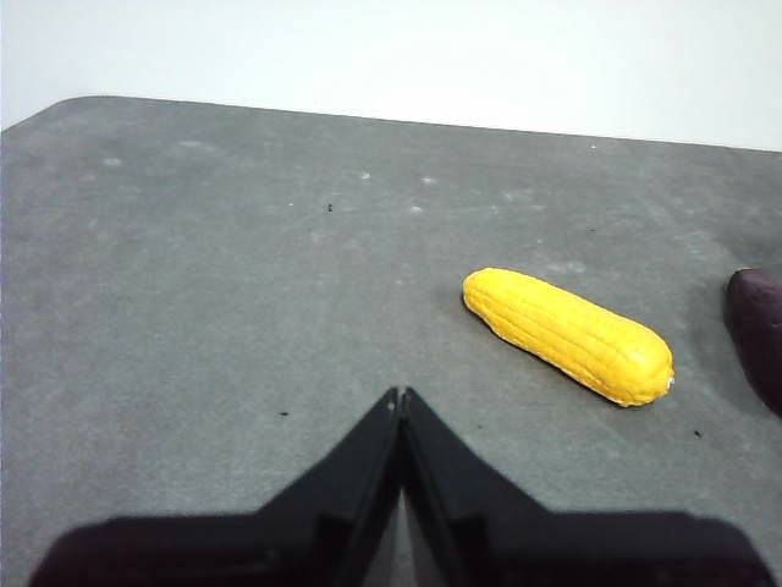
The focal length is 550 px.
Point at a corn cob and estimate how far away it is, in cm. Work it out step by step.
Location: (568, 334)
Edges: (463, 281), (669, 384)
Size in the image = √((669 - 463)² + (384 - 281)²) = 230 px
Physical size ≈ 13.4 cm
Distance = focal length · physical size / size in the image = 550 · 13.4 / 230 = 32.0 cm
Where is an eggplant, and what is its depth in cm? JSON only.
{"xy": [758, 332], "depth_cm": 34.5}
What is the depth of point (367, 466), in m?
0.09
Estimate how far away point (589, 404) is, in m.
0.30
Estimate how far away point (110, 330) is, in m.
0.32
